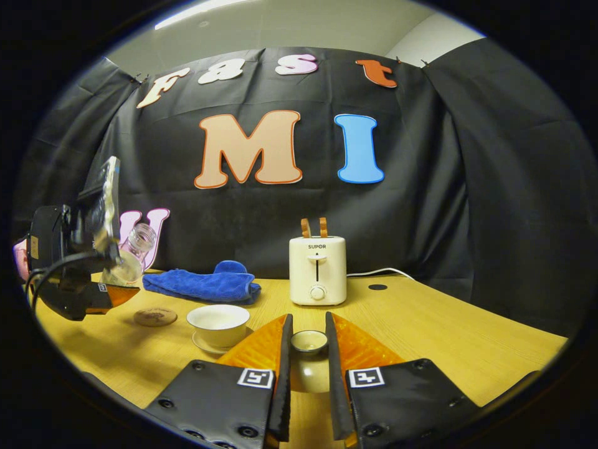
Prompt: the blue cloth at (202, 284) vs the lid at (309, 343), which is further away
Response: blue cloth

